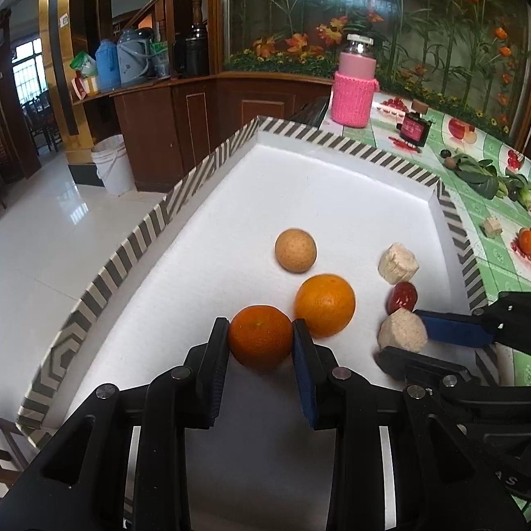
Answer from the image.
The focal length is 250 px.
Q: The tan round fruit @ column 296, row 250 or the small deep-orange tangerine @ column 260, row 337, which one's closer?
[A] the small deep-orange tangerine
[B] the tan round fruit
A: [A] the small deep-orange tangerine
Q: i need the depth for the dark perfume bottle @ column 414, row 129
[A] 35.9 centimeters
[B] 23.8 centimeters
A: [A] 35.9 centimeters
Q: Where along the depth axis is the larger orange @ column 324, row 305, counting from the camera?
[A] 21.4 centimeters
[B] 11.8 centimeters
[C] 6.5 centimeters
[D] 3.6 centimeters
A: [B] 11.8 centimeters
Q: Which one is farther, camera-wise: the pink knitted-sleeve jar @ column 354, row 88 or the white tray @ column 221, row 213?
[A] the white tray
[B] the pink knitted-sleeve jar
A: [B] the pink knitted-sleeve jar
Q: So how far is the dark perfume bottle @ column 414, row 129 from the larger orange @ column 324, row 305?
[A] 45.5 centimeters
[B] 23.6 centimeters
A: [A] 45.5 centimeters
